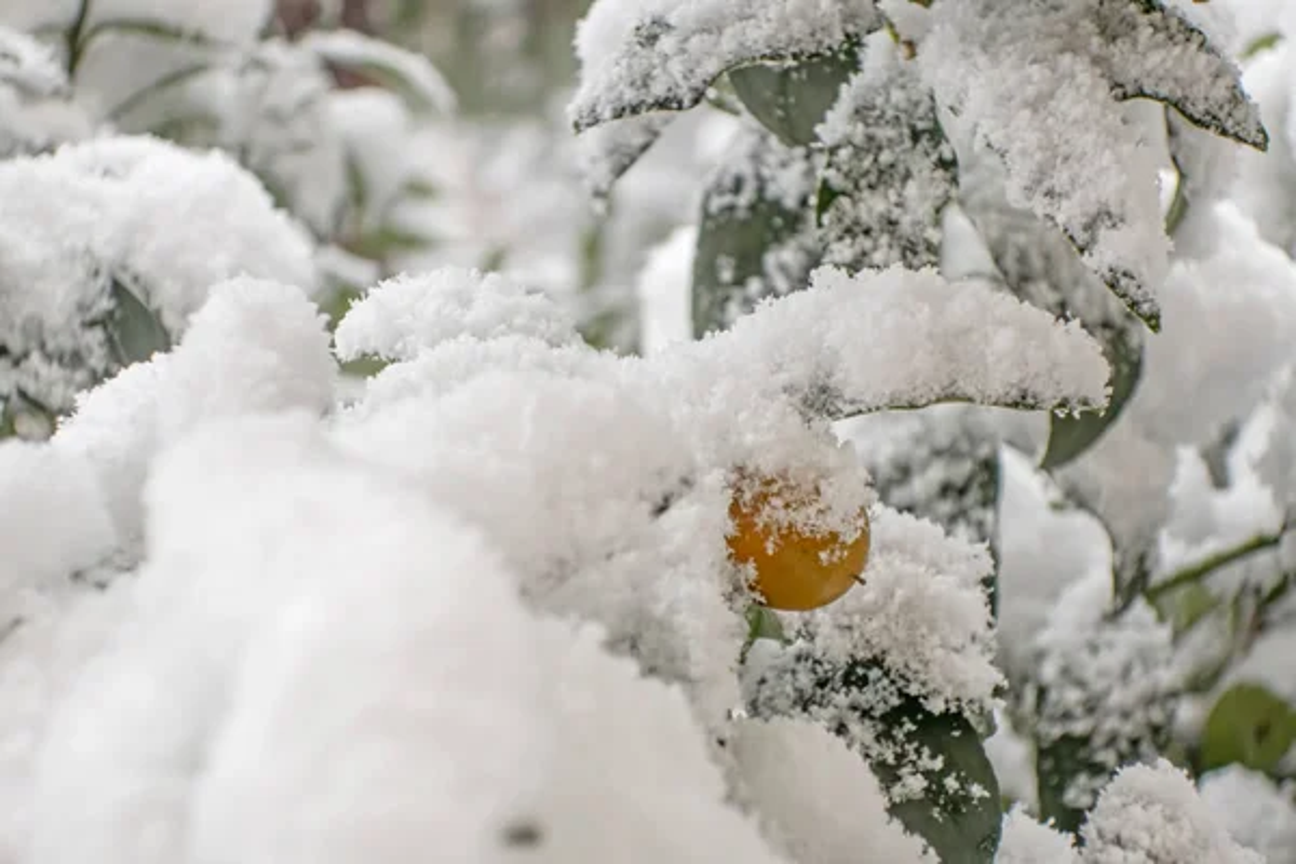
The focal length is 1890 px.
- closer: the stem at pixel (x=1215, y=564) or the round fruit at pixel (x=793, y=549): the round fruit
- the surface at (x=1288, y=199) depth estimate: 0.662 meters
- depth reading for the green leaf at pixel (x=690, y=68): 0.443 meters
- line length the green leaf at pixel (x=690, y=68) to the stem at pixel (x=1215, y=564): 0.268 meters
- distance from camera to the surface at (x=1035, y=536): 0.669 meters
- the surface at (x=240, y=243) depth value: 0.550 meters
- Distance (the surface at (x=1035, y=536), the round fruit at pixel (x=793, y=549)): 0.299 meters
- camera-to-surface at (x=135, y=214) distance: 0.539 meters
